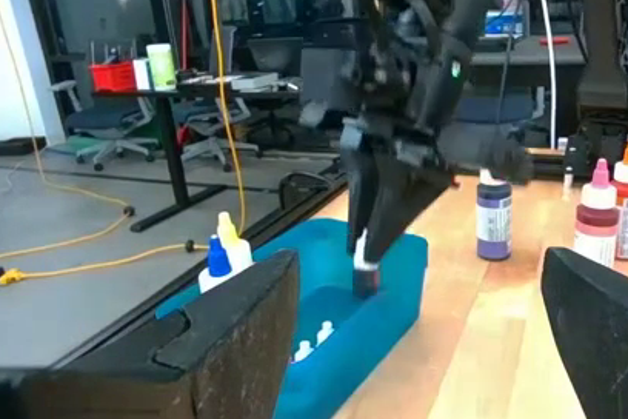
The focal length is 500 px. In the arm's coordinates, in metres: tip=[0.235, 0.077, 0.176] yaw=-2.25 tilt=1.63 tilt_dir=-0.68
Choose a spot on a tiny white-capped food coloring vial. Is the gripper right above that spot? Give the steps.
Tiny white-capped food coloring vial: pixel (365, 268)
Where the gripper would land: below the picture
Error right in the picture ≈ -0.026 m
Error up in the picture ≈ 0.215 m
Picture right, in the arm's axes = (cos(yaw), sin(yaw)) = (cos(-2.25), sin(-2.25)) = (-0.628, -0.778)
Picture up, in the arm's axes = (-sin(yaw), cos(yaw)) = (0.778, -0.628)
Move = error right × picture right + error up × picture up = -0.026 × (-0.628, -0.778) + 0.215 × (0.778, -0.628) = (0.184, -0.115) m
Target = tip + move = (0.235, 0.077) + (0.184, -0.115) = (0.419, -0.038) m
Length of the move = √(0.184² + (-0.115)²) = 0.217 m
Lined up (within 0.02 m)? 0.217 ≥ 0.02, so no
